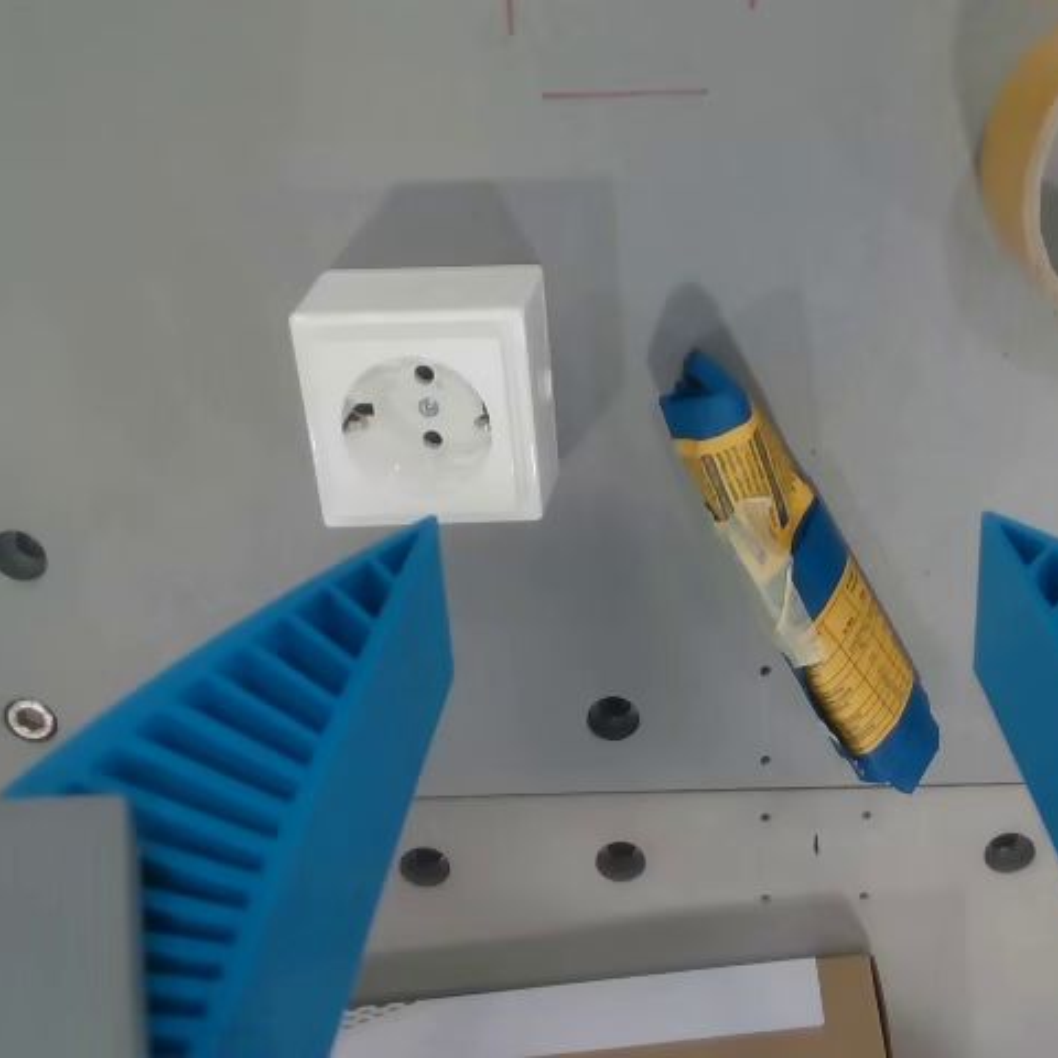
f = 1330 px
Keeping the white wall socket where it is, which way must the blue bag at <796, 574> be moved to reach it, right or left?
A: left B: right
A

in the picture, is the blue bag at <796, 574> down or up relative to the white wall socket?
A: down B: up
A

